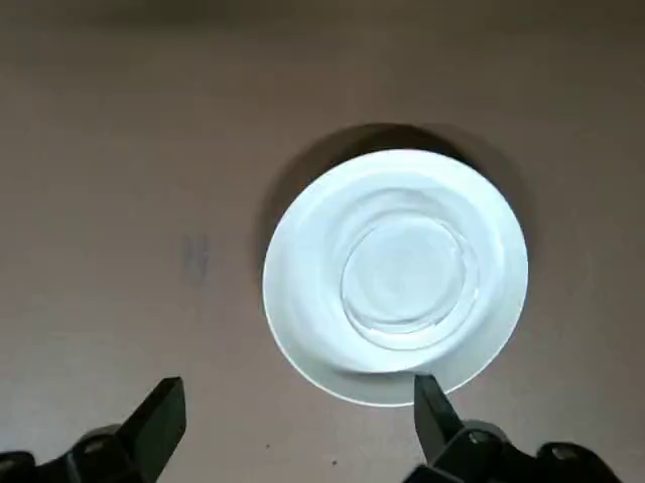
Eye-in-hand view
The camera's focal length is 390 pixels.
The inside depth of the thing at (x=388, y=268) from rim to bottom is 1.6 cm.
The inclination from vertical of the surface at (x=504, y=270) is 54 deg.
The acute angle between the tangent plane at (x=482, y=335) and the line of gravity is 44 deg.
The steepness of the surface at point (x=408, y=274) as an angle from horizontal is 1 deg.
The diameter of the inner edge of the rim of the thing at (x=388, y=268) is 17.4 cm.
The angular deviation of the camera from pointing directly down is 12 deg.
